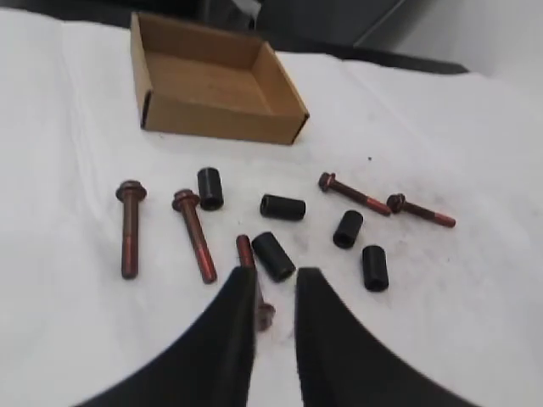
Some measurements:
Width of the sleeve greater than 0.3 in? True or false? True
